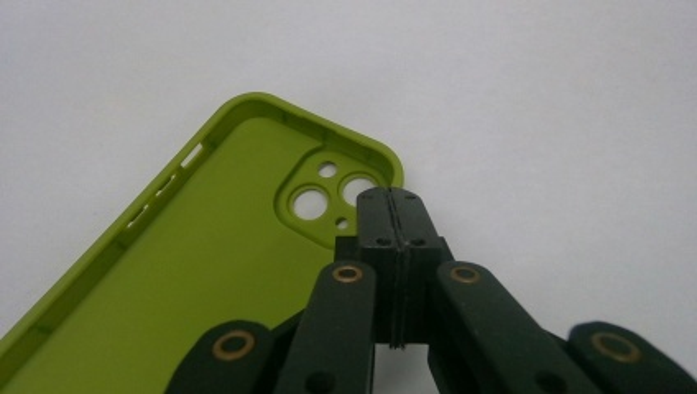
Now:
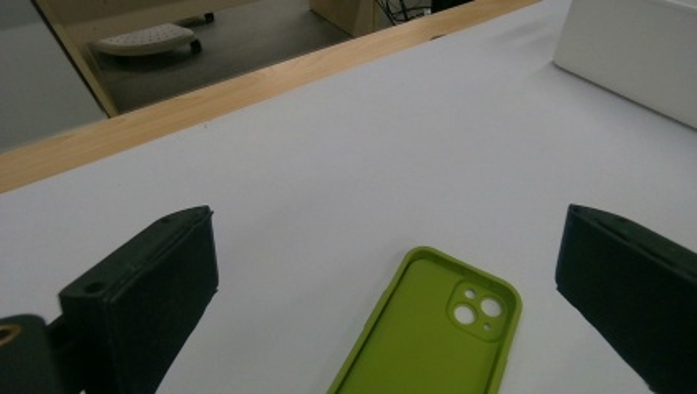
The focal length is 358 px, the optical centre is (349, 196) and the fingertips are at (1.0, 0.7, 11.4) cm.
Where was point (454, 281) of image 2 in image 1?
[304, 150]
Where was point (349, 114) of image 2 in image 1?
out of view
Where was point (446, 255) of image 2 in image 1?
[294, 106]
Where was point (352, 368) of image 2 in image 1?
[87, 288]
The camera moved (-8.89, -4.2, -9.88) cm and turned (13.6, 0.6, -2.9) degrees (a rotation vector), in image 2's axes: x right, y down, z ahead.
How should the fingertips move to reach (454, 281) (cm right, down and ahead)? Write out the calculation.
In image 1: (304, 150)
Lens distortion: small
Without the rotation = (304, 150) rotated by (-13.6, -0.6, 2.9) degrees = (301, 233)
Parallax in x = 301 − 454 = -153 px
Pixels from centre = 301 − 349 = -48 px
Depth = (focal length × move right − pixels from centre × move ahead) ÷ parallax = (358 × (-8.89) − (-48) × (-9.88)) ÷ (-153) = (-3182.62 − 474.24) ÷ (-153) = -3656.86 ÷ (-153) = 23.9 cm
Right of the camera = (x − centre x) × depth ÷ focal length = (454 − 349) × 23.9 ÷ 358 = 7.0 cm
Down from the camera = (y − centre y) × depth ÷ focal length = (281 − 196) × 23.9 ÷ 358 = 5.7 cm
Offset = (right, down, depth) − fingertips = (7.0, 5.7, 23.9) − (1.0, 0.7, 11.4) = (6.0, 5.0, 12.5) cm
Between the fingers? no
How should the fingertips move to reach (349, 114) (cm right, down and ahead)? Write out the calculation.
In image 1: out of view, so can't triangulate
Depth ≈ 36.5 cm
Right of the camera = (x − centre x) × depth ÷ focal length = (349 − 349) × 36.5 ÷ 358 = 0.0 cm
Down from the camera = (y − centre y) × depth ÷ focal length = (114 − 196) × 36.5 ÷ 358 = -8.4 cm
Offset = (right, down, depth) − fingertips = (0.0, -8.4, 36.5) − (1.0, 0.7, 11.4) = (-1.0, -9.1, 25.1) cm
Between the fingers? no
